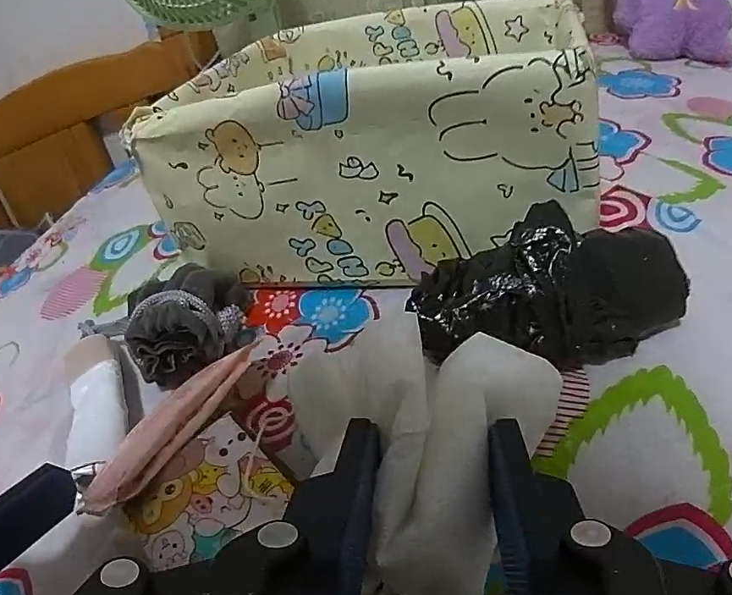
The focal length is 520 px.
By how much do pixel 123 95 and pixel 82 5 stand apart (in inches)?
7.45

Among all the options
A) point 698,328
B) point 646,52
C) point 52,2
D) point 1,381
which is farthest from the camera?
point 52,2

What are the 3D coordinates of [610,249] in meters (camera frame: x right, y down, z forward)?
(0.079, -0.016, 0.155)

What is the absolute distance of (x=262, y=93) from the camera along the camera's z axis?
17.7cm

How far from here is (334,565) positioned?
0.242ft

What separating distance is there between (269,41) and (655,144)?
0.839 feet

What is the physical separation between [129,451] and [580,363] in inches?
5.93

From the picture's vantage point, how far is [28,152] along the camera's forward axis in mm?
879

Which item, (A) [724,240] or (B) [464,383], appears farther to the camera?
(A) [724,240]

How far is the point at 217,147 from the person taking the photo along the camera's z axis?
0.197 meters

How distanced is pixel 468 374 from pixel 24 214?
1.213 metres

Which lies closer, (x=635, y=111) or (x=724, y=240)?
(x=724, y=240)

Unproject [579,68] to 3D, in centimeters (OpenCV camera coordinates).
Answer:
(6.5, -7.3, 14.3)

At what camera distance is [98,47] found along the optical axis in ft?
2.392

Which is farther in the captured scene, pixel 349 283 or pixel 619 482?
pixel 349 283

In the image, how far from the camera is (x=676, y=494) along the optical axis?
12.2 centimetres

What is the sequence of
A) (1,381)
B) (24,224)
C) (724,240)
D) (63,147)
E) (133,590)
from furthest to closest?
(24,224) > (63,147) > (1,381) > (724,240) > (133,590)

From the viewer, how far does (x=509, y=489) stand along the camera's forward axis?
8.8cm

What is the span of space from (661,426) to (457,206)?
106 mm

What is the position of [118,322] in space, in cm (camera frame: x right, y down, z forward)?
(-13.3, 1.3, 25.7)

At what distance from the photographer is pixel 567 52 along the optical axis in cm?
14.3

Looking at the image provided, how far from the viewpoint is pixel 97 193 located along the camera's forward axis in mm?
471

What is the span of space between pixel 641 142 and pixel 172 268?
0.988 feet
